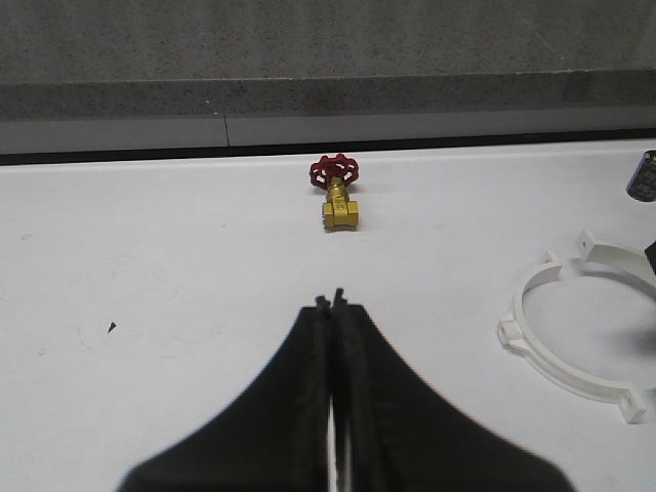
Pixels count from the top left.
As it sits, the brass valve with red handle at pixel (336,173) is 3.9 centimeters tall.
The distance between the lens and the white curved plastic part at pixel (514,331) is 39.3 centimeters.
